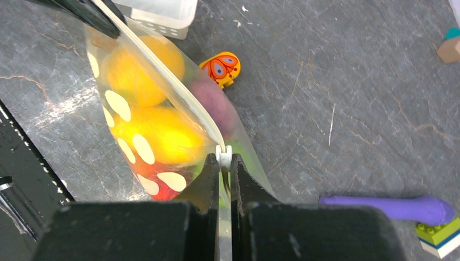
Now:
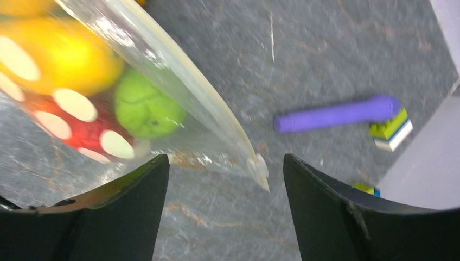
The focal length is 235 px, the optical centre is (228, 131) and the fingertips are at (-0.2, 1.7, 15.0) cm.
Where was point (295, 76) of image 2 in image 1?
[347, 162]
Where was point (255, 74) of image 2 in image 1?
[310, 154]
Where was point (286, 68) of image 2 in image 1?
[339, 153]
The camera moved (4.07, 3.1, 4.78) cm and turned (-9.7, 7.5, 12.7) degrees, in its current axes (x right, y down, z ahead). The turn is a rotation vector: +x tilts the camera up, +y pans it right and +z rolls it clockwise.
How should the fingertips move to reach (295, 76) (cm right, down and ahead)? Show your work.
Same point in image 1: (347, 162)
Lens distortion: small
Without the rotation = (347, 162) rotated by (9.7, -7.5, -12.7) degrees = (310, 100)
Shift in y = 100 - 76 = 24 px
Pixels from centre = 100 - 131 = -31 px
Depth = (focal length × move down - pixels from centre × move ahead) / shift = (235 × 3.1 - (-31) × 4.78) / 24 = (728.5 - (-148.18)) / 24 = 876.68 / 24 = 36.5 cm
Right of the camera = (x - centre x) × depth / focal length = (295 - 228) × 36.5 / 235 = 10.4 cm
Down from the camera = (y - centre y) × depth / focal length = (76 - 131) × 36.5 / 235 = -8.5 cm
Offset = (right, down, depth) - fingertips = (10.4, -8.5, 36.5) - (-0.2, 1.7, 15.0) = (10.6, -10.2, 21.5) cm
Between the fingers? no
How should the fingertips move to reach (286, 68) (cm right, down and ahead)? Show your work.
Same point in image 1: (339, 153)
Lens distortion: small
Without the rotation = (339, 153) rotated by (9.7, -7.5, -12.7) degrees = (302, 93)
Shift in y = 93 - 68 = 25 px
Pixels from centre = 93 - 131 = -38 px
Depth = (focal length × move down - pixels from centre × move ahead) / shift = (235 × 3.1 - (-38) × 4.78) / 25 = (728.5 - (-181.64)) / 25 = 910.14 / 25 = 36.4 cm
Right of the camera = (x - centre x) × depth / focal length = (286 - 228) × 36.4 / 235 = 9.0 cm
Down from the camera = (y - centre y) × depth / focal length = (68 - 131) × 36.4 / 235 = -9.8 cm
Offset = (right, down, depth) - fingertips = (9.0, -9.8, 36.4) - (-0.2, 1.7, 15.0) = (9.2, -11.5, 21.4) cm
Between the fingers? no
